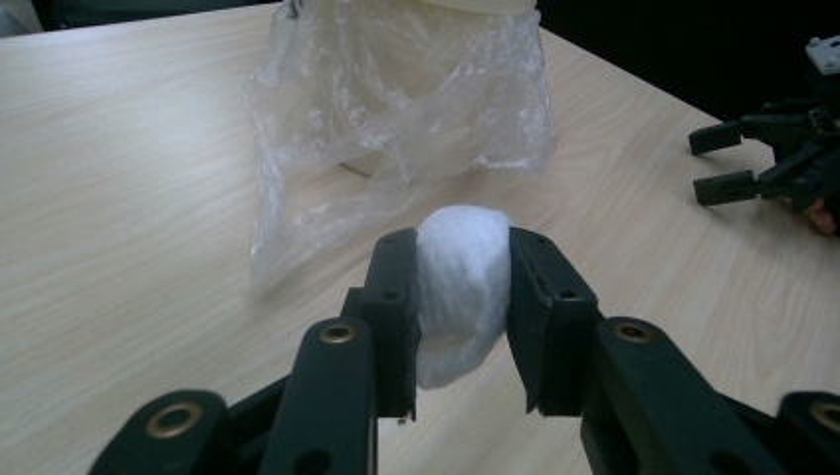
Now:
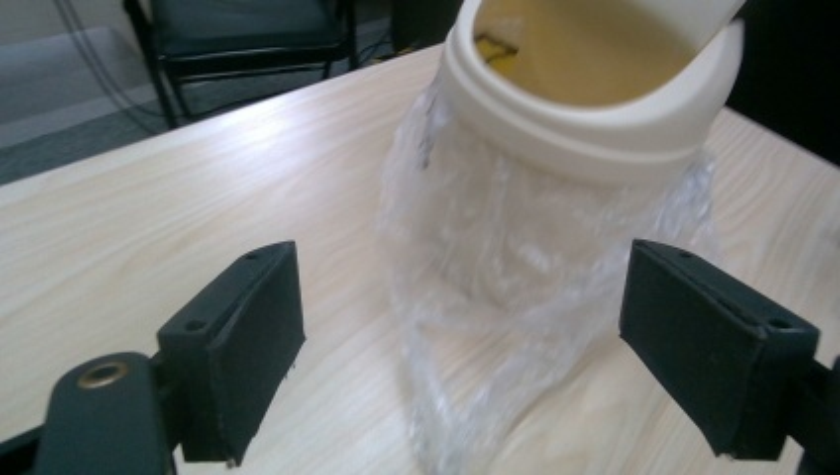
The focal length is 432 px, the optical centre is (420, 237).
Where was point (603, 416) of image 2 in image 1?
hidden
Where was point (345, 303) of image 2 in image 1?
[221, 172]
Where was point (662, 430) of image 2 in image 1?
hidden
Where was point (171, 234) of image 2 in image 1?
[38, 112]
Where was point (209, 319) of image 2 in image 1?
on the gripper
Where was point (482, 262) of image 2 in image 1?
[336, 94]
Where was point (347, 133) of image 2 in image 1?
[240, 49]
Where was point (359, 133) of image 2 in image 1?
[252, 50]
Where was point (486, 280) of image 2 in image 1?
[340, 111]
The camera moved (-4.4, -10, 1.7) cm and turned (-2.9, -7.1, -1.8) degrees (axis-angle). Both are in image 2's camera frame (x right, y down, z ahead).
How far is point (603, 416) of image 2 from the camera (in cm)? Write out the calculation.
Match in image 1: hidden, so can't triangulate
Depth ~ 24.3 cm
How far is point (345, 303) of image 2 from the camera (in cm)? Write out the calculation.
Match in image 1: (221, 172)
Lens distortion: small
Corrected for the turn = (221, 172) rotated by (2.9, 7.1, 1.8) degrees = (284, 148)
Disparity in y = 148 - 303 = -155 px
Pixels from centre = 148 - 237 = -89 px
Depth = (focal length * move down - pixels from centre * move ahead) / disparity = (432 * (-10) - (-89) * 1.7) / (-155) = (-4320 - (-151.3)) / (-155) = -4168.7 / (-155) = 26.9 cm
